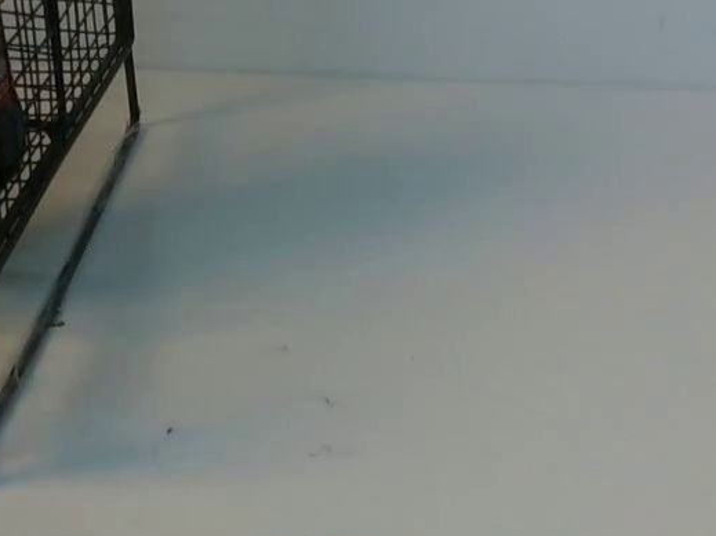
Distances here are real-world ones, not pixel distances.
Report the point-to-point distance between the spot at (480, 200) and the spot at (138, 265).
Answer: Going straight from the spot at (480, 200) to the spot at (138, 265) covers 13.7 centimetres.
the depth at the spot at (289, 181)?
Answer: The distance from the camera to the spot at (289, 181) is 50.9 centimetres.
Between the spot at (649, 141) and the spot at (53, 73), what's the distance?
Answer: As the crow flies, the spot at (649, 141) to the spot at (53, 73) is 25.0 centimetres.
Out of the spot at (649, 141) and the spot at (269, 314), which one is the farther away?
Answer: Comparing the spot at (649, 141) with the spot at (269, 314), the object at greater depth is the spot at (649, 141).
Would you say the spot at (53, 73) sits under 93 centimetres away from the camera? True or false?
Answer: true
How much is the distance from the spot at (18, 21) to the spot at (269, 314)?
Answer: A string stretched from the spot at (18, 21) to the spot at (269, 314) would measure 13.0 centimetres.
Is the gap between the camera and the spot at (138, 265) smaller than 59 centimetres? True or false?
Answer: true
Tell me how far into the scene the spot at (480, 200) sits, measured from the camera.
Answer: The depth of the spot at (480, 200) is 49.7 centimetres.
